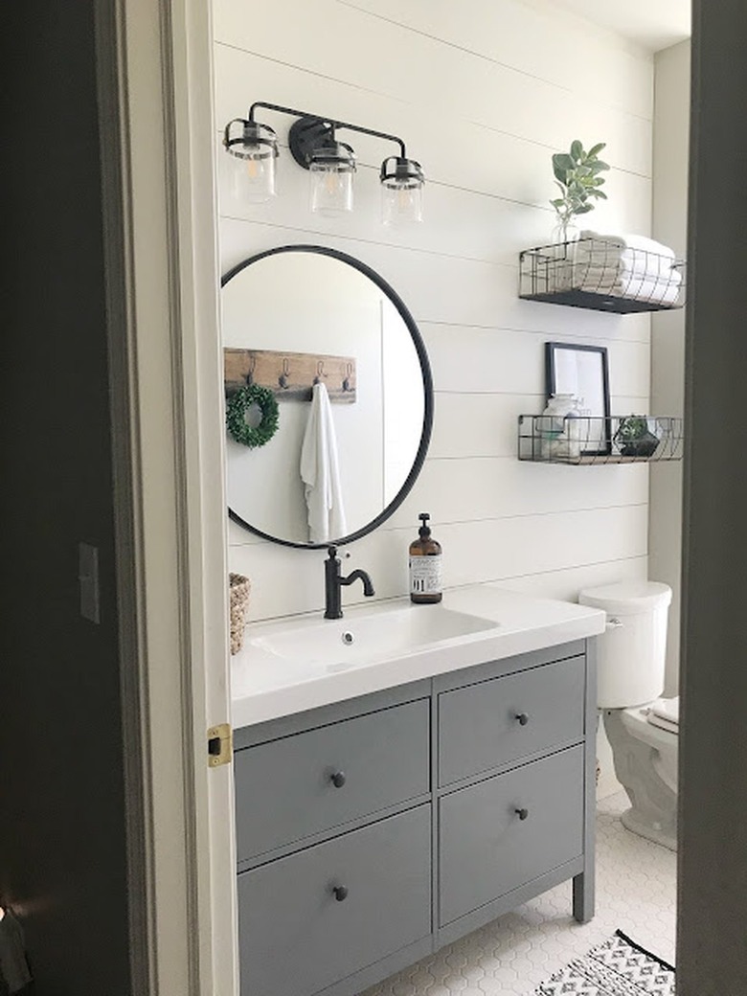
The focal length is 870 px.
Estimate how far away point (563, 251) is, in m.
2.645
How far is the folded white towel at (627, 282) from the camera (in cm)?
259.4
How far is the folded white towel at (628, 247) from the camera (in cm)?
260.2
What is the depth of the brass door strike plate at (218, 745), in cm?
120.9
